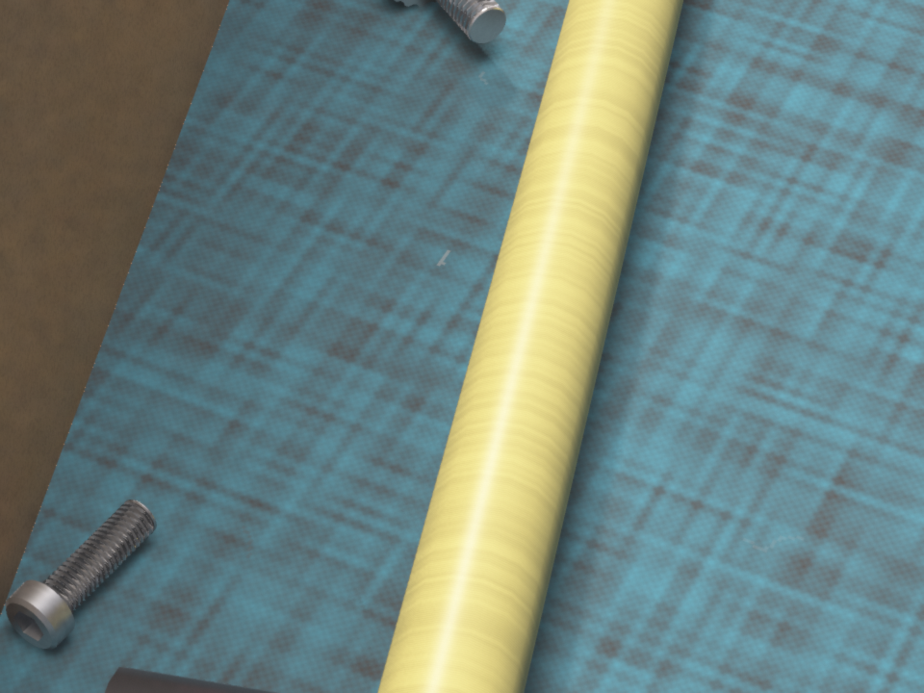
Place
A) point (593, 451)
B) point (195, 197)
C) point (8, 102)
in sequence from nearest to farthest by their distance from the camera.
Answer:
point (8, 102) < point (593, 451) < point (195, 197)

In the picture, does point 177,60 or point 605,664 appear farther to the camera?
point 177,60

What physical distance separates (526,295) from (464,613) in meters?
0.079

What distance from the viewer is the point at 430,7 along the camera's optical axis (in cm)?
62.5

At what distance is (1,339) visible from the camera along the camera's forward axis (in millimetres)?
479

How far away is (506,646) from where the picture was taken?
469 millimetres

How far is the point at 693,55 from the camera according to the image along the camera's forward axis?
61.3cm

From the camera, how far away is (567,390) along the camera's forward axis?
0.511 meters

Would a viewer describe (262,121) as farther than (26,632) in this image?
Yes

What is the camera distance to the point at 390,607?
0.503 metres

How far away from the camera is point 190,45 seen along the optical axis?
593 mm

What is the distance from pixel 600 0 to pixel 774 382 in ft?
0.324

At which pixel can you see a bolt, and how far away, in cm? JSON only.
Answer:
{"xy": [77, 577], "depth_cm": 49.6}

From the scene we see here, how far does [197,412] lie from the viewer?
537 mm

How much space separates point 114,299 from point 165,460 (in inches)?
1.73

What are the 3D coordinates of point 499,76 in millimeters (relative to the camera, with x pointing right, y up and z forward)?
(8, 60, 608)

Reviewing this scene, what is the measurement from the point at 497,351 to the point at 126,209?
0.296 feet

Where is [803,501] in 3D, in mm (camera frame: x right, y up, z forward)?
(65, -30, 521)
